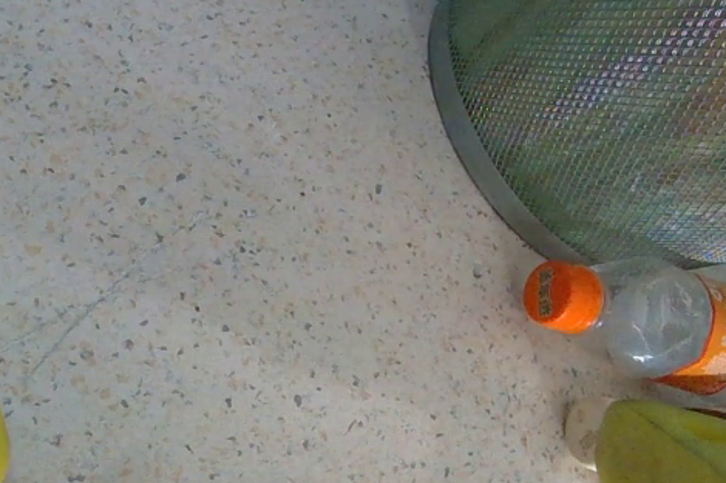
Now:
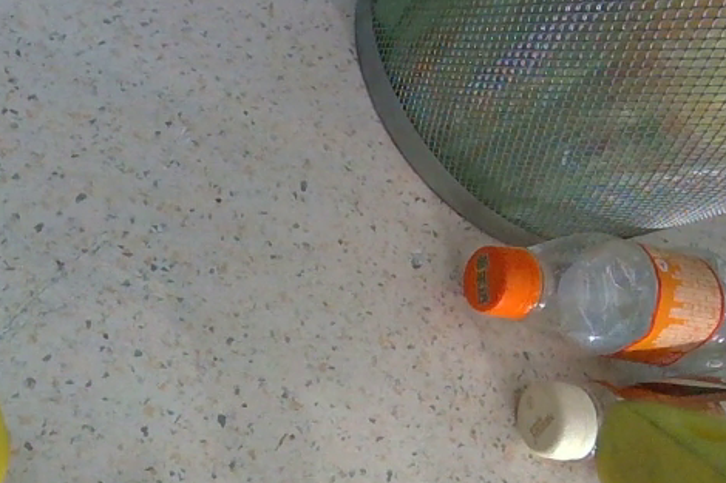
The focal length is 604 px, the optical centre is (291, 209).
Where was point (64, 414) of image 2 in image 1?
[157, 377]
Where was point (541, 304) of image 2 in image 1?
[599, 322]
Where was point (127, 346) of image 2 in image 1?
[216, 320]
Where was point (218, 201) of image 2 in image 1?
[302, 194]
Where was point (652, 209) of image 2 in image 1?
[712, 241]
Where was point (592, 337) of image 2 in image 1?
[646, 356]
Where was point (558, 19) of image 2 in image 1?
[647, 52]
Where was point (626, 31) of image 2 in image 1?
[715, 67]
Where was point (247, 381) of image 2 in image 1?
[322, 367]
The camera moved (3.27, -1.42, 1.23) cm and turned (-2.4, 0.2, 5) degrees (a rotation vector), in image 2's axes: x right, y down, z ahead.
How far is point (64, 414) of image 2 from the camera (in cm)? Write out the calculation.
In image 1: (157, 377)
Lens distortion: small
With the camera's turn undone = (157, 377) rotated by (2.4, -0.2, -5) degrees = (170, 361)
Shift in x = 170 - 64 = 106 px
Pixels from centre = 170 - 291 = -121 px
Depth = (focal length * move right - pixels from centre * move ahead) / shift = (604 * 3.27 - (-121) * 1.23) / 106 = (1975.08 - (-148.83)) / 106 = 2123.91 / 106 = 20.0 cm
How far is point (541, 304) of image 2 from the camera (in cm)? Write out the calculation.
In image 1: (599, 322)
Lens distortion: small
With the camera's turn undone = (599, 322) rotated by (2.4, -0.2, -5) degrees = (602, 269)
Shift in x = 602 - 541 = 61 px
Pixels from centre = 602 - 291 = 311 px
Depth = (focal length * move right - pixels from centre * move ahead) / shift = (604 * 3.27 - 311 * 1.23) / 61 = (1975.08 - 382.53) / 61 = 1592.55 / 61 = 26.1 cm
